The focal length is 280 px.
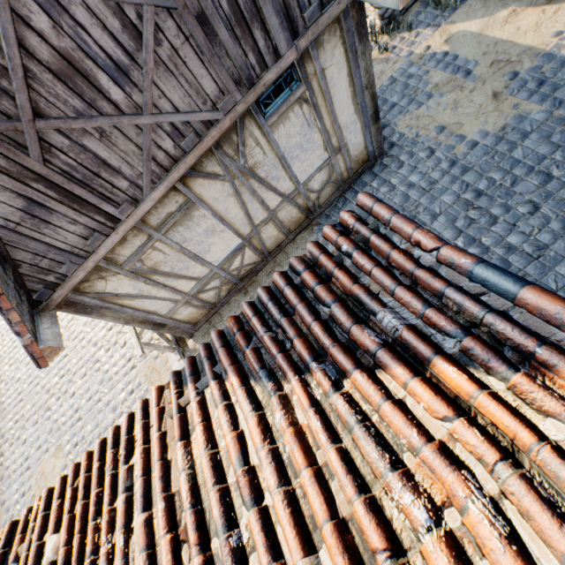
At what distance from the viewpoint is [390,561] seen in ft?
3.46

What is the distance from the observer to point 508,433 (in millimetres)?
1094

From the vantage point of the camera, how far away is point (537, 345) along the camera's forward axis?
3.79 feet

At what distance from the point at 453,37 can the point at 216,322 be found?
8.04 metres

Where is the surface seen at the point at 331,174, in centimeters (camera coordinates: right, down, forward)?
(95, -209, 545)

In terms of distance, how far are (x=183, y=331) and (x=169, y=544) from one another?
4.79m

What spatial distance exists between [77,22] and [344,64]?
3.27m

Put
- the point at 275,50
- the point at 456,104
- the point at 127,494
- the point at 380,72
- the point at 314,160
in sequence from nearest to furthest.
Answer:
1. the point at 127,494
2. the point at 275,50
3. the point at 314,160
4. the point at 456,104
5. the point at 380,72

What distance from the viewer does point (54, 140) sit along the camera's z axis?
8.57 feet

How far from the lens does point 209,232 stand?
15.5 feet

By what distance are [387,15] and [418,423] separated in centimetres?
899

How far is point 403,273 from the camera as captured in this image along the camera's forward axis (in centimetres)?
175

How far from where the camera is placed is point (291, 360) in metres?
1.84

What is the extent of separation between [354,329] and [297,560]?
1.08 m

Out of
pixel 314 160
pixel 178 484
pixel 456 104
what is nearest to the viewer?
pixel 178 484

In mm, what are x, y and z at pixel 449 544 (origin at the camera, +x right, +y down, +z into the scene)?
(596, 933, 1007)

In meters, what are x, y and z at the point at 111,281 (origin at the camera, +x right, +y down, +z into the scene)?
(-2.60, -0.02, 4.29)

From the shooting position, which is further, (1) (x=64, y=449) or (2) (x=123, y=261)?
(1) (x=64, y=449)

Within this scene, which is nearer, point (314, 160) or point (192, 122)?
point (192, 122)

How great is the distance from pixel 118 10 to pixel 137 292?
358 cm

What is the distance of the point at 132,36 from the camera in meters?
2.44

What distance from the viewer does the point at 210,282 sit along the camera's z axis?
5.59 metres
